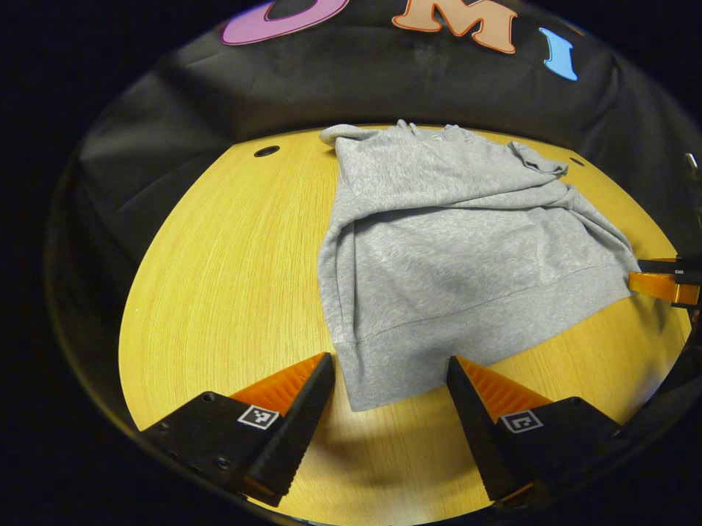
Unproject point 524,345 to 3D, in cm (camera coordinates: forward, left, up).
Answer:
(13.1, -12.9, -7.3)

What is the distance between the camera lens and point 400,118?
43.4 cm

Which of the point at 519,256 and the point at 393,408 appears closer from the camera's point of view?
the point at 393,408

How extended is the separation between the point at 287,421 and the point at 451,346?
0.392 feet

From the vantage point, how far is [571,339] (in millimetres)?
123

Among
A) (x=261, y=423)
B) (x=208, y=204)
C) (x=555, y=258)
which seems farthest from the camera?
(x=208, y=204)

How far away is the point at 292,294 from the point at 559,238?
285 millimetres

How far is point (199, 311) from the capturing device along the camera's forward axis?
182 mm

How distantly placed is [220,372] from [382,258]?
0.574 ft

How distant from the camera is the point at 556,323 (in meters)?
0.134

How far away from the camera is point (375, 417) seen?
0.387 feet

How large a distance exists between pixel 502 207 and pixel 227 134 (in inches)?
23.30

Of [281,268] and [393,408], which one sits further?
[281,268]

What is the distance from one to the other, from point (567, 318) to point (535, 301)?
4.0cm

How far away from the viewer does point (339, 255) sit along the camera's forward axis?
192 mm

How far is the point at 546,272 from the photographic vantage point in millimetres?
162

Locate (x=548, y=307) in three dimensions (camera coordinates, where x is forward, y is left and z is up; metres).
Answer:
(0.144, -0.166, -0.044)

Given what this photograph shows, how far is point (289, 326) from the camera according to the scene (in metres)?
0.169

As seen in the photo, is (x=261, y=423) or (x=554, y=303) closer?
(x=261, y=423)

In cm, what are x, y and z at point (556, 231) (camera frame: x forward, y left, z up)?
(19.0, -23.2, 4.4)

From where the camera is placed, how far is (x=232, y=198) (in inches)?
11.80

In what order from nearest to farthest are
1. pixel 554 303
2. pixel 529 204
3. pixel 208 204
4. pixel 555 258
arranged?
pixel 554 303 < pixel 555 258 < pixel 529 204 < pixel 208 204

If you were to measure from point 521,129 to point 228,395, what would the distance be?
32.55 inches
